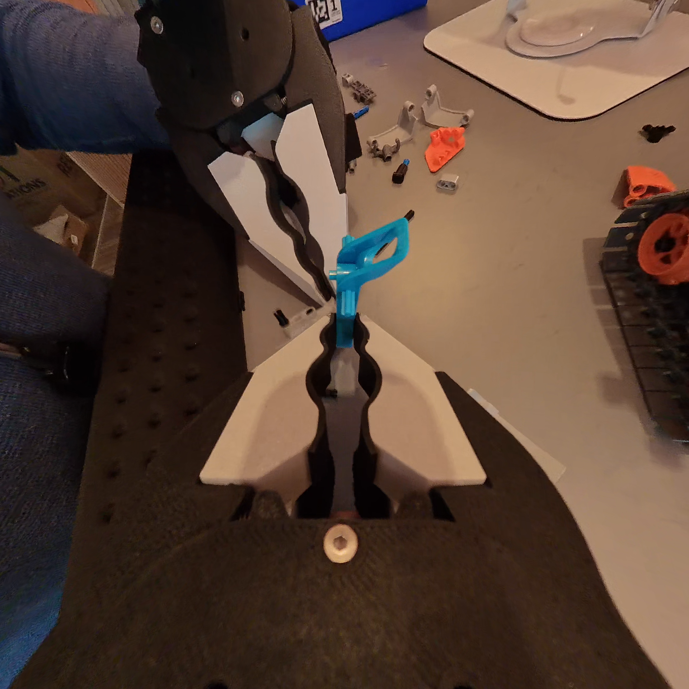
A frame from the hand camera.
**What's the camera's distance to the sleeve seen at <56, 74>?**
8.8 inches

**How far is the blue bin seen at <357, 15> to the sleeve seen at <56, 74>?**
13.3 inches

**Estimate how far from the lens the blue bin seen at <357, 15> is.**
14.0 inches

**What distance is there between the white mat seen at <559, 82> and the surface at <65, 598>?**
19.1 inches

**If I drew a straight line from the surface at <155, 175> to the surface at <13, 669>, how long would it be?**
14.8 inches

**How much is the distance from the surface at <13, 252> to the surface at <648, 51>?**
19.5 inches

